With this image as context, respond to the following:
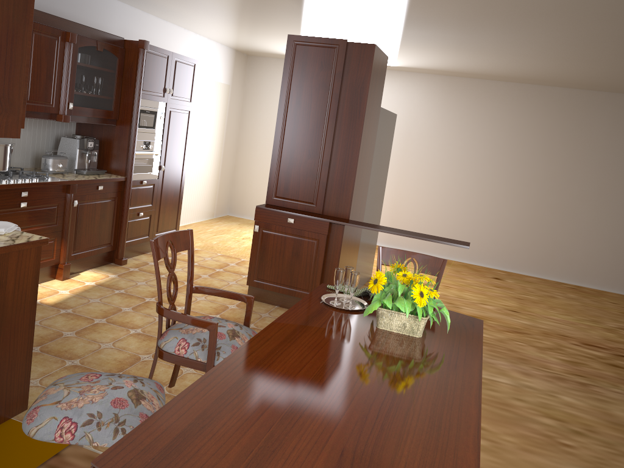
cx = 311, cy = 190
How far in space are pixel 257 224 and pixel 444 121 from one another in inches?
153

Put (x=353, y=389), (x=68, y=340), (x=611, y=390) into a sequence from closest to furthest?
(x=353, y=389) < (x=68, y=340) < (x=611, y=390)

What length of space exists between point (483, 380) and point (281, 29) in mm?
3822

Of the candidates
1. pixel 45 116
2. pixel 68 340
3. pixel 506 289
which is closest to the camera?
pixel 68 340

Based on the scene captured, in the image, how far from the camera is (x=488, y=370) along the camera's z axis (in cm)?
373

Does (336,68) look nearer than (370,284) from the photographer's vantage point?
No

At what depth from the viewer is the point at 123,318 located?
12.2 feet

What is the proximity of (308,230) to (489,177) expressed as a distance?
12.5ft

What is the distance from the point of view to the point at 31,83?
388 centimetres

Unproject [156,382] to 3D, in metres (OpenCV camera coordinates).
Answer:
(-0.52, 0.64, 1.80)

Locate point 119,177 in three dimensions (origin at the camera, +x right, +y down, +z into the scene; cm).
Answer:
(-170, -12, 475)

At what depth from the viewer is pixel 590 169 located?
6.78m

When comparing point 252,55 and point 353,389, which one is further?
point 252,55

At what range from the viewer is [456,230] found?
7.33 metres

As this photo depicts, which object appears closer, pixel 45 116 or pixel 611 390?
pixel 611 390

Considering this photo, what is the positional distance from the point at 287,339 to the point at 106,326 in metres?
2.19

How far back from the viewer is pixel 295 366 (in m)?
1.61

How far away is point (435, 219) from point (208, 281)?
12.2 ft

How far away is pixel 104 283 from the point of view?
438 centimetres

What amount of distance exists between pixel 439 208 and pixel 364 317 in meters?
5.48

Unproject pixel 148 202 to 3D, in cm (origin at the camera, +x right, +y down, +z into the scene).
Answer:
(-161, 12, 530)

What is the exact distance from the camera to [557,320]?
17.1 feet

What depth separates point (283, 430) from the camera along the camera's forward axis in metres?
1.26
